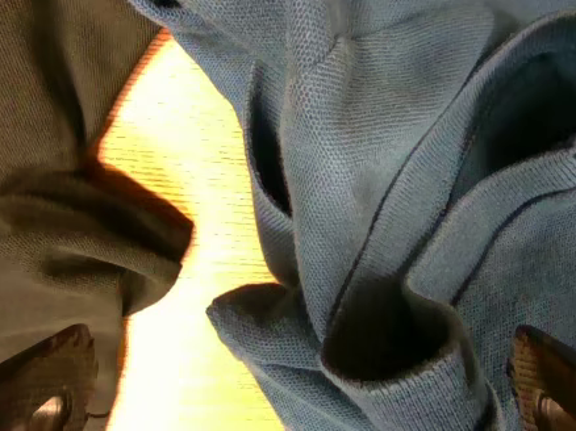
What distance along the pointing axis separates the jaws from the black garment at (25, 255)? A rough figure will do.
The black garment at (25, 255): 5 centimeters.
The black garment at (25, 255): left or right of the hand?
Going by the photo, left.
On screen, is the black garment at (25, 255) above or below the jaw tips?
The black garment at (25, 255) appears above the jaw tips in the camera image.
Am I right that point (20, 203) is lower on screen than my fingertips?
No.
